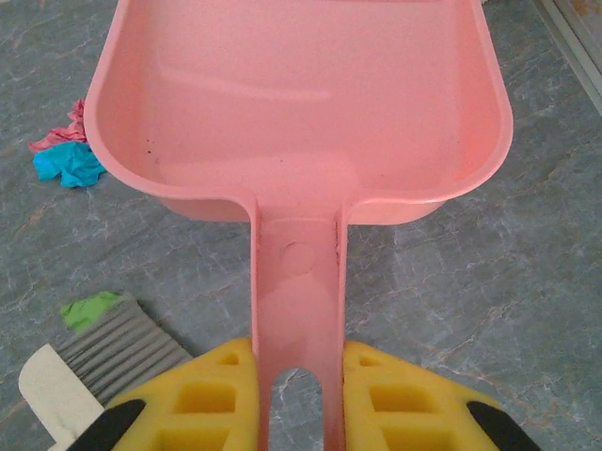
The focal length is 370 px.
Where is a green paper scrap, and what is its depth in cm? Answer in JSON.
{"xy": [80, 314], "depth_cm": 31.5}
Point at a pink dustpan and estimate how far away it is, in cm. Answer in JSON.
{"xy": [304, 119], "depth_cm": 14.2}
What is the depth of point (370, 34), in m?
0.152
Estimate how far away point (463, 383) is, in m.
0.278
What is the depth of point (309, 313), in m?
0.092
